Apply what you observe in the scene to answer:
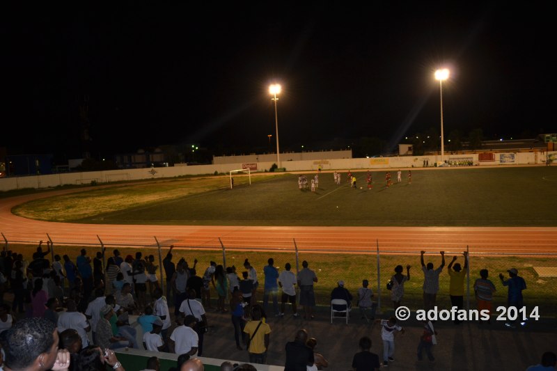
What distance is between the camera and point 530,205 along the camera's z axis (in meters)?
27.5

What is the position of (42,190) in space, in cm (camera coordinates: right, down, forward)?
(-3056, 63, 5591)

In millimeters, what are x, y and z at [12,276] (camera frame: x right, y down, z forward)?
(-8248, 2832, 13391)

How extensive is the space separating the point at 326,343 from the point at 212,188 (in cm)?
4127

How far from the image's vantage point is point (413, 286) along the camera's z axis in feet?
43.5

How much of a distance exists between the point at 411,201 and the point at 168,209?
18639 mm

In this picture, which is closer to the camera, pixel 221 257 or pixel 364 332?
pixel 364 332

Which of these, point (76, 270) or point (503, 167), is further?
point (503, 167)

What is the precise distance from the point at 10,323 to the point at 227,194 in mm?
34357

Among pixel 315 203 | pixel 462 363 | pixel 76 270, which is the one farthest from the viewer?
pixel 315 203

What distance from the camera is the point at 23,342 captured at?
2.93 meters

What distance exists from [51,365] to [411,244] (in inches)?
686

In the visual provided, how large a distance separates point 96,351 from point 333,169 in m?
74.9

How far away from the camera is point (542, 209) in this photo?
25875 mm

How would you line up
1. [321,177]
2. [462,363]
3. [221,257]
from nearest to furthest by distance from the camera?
1. [462,363]
2. [221,257]
3. [321,177]

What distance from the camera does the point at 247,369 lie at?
4.66 meters

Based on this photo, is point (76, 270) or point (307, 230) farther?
point (307, 230)

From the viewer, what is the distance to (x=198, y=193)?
44.9 m

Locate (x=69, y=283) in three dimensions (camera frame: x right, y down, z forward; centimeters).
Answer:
(-677, 318, 1395)

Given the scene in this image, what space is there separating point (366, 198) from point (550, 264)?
19459 millimetres

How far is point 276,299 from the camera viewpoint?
1116cm

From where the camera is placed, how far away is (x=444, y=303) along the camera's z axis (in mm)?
11523

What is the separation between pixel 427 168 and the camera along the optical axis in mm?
70312
